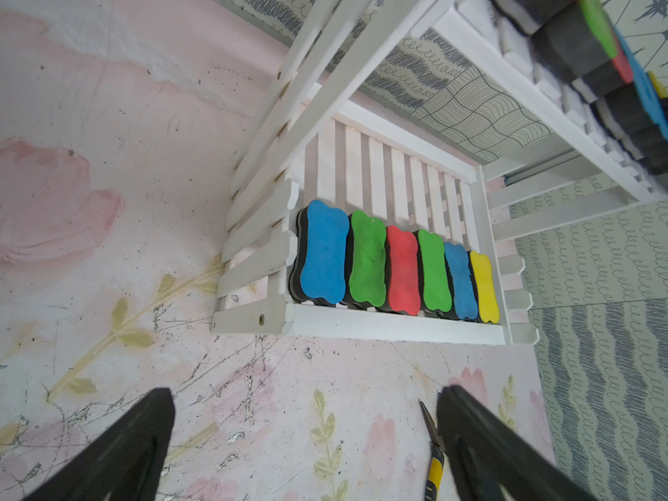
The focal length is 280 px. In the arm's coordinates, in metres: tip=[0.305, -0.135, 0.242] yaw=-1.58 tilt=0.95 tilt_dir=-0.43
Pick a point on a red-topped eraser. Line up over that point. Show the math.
Red-topped eraser: at (401, 242)
Going straight down, the gripper lands at: (193, 375)
Offset right in the picture ≈ 0.135 m
Offset up in the picture ≈ 0.103 m
Picture right, in the arm's axes = (cos(yaw), sin(yaw)) = (cos(-1.58), sin(-1.58)) = (-0.009, -1.000)
Picture up, in the arm's axes = (-sin(yaw), cos(yaw)) = (1.000, -0.009)
Move = offset right × picture right + offset up × picture up = 0.135 × (-0.009, -1.000) + 0.103 × (1.000, -0.009) = (0.102, -0.136) m
Goal = tip + move = (0.305, -0.135) + (0.102, -0.136) = (0.407, -0.271) m
Distance to move = √(0.102² + (-0.136)²) = 0.170 m
Lined up before moving (within 0.02 m)? 0.170 ≥ 0.02, so no
